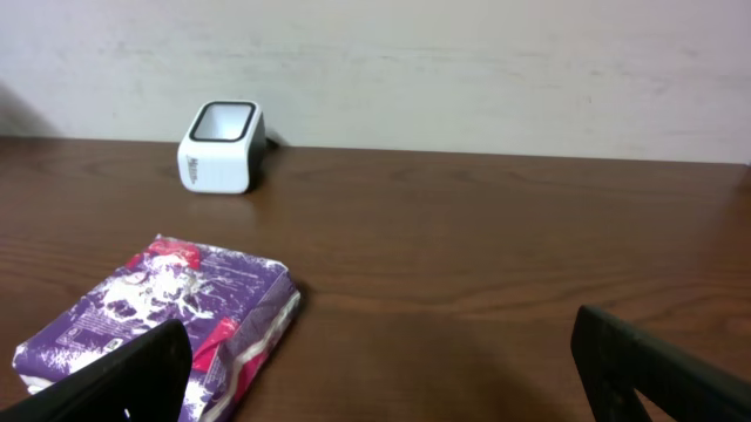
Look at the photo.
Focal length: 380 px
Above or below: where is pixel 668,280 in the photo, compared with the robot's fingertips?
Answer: Above
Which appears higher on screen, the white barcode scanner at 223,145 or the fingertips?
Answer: The white barcode scanner at 223,145
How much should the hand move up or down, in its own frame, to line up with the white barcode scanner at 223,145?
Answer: Down 2.0 inches
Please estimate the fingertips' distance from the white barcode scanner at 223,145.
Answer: Approximately 16.7 inches
